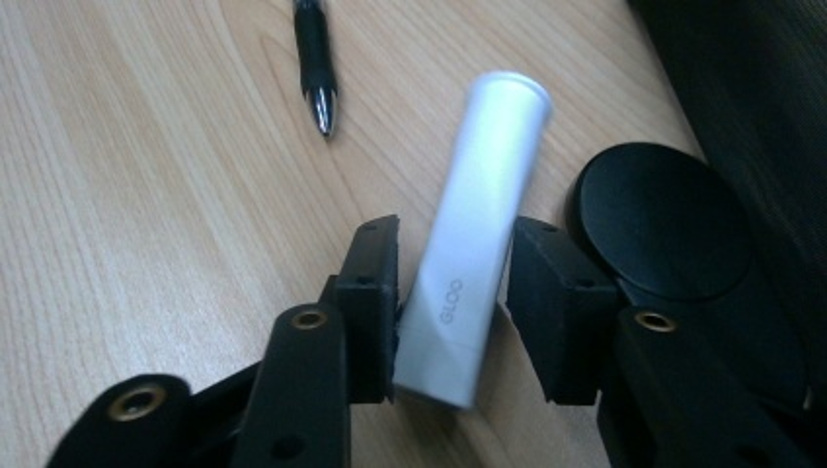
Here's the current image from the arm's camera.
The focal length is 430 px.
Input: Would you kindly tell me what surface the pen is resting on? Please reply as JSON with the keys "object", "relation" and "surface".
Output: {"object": "pen", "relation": "on", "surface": "wood-grain tabletop"}
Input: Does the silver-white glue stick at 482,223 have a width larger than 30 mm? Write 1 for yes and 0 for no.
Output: 0
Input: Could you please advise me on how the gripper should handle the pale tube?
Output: Close the jaws gently on its opposite long sides and keep the grip light so that it isn't squashed or knocked out of line.
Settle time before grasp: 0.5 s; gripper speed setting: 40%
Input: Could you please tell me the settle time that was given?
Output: The settle time before the grasp is 0.5 s.
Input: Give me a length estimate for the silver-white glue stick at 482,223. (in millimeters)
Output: Approximately 79 mm
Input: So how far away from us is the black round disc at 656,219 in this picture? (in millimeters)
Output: Approximately 112 mm
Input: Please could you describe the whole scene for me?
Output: Two black gripper jaws are positioned on either side of a pale tube marked GLOO, which lies on a light wood-grain surface. The tip of a dark pen is visible towards the top, and a black round object sits to the right. A dark, fabric-like item fills the upper right corner.
